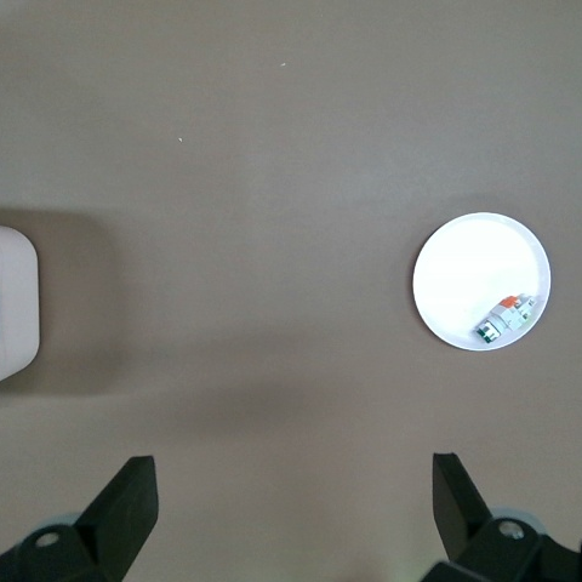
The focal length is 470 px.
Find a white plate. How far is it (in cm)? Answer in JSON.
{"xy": [483, 257], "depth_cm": 63.2}
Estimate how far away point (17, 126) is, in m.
0.618
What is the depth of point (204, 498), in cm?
66.9
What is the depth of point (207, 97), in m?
0.616
